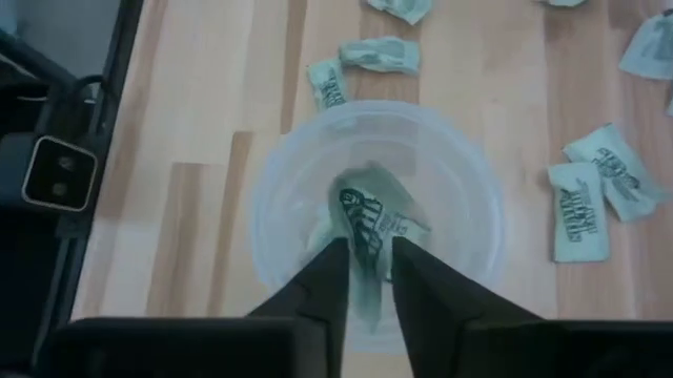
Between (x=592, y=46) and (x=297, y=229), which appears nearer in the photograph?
(x=297, y=229)

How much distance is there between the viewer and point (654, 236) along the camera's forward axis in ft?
0.708

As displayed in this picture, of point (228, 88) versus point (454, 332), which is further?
point (228, 88)

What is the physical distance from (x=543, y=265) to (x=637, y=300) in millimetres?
59

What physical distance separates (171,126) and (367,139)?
0.576 ft

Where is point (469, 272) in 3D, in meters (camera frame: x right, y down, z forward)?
(0.058, 0.035, 0.148)

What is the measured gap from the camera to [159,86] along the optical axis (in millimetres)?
269

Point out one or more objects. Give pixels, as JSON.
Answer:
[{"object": "Stevia packet", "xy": [366, 233]}]

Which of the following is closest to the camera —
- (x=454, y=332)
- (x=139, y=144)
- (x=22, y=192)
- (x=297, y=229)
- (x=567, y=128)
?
(x=454, y=332)

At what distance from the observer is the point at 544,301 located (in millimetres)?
215

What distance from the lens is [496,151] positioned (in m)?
0.233

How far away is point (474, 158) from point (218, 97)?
19.7 cm

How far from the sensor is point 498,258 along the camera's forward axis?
5.67 inches

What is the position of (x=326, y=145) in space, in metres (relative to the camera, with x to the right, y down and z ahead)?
(-0.005, -0.021, 0.156)

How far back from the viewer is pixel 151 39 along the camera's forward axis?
0.928 feet

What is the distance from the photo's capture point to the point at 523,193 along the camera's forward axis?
0.744ft

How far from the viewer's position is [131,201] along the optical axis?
0.823ft

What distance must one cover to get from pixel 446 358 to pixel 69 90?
0.989 ft
